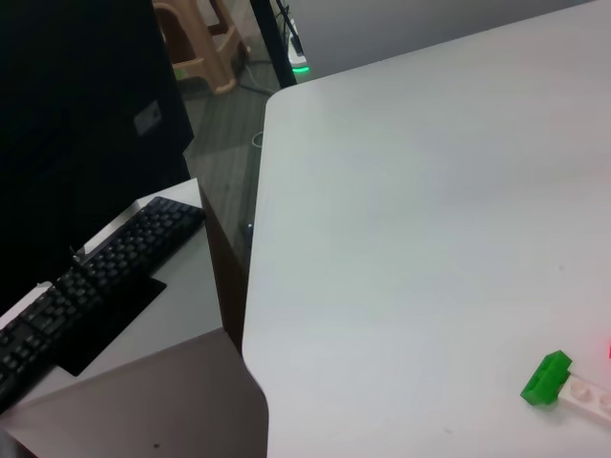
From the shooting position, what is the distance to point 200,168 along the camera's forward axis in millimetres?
2018

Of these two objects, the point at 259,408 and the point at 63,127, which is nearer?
the point at 63,127

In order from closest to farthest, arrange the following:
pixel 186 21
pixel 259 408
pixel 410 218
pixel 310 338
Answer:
pixel 310 338
pixel 410 218
pixel 259 408
pixel 186 21

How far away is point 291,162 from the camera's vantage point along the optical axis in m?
0.572

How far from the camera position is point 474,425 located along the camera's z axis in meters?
0.332

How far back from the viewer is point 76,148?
702 millimetres

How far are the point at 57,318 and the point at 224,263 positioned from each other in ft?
0.835

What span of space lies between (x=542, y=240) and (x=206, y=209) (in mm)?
640

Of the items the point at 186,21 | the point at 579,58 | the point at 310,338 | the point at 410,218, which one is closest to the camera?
the point at 310,338

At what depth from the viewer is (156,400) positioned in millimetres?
791

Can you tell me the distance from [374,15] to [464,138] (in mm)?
283

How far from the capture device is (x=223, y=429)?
2.876 feet

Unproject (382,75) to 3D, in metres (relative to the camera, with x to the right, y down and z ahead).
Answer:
(0.079, -0.174, 0.643)

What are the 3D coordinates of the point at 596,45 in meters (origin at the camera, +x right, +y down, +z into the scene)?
(0.277, -0.182, 0.567)

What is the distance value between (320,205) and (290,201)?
0.105 feet

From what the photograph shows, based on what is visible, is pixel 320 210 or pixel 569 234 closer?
pixel 569 234

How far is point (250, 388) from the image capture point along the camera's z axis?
826 mm

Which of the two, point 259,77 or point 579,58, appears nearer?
point 579,58

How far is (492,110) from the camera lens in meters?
0.540

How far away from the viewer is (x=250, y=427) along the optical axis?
2.918 feet

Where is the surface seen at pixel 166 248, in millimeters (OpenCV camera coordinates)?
(-210, 23, 843)

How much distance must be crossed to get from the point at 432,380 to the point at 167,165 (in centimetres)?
60.0

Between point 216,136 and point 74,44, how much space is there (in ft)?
4.925
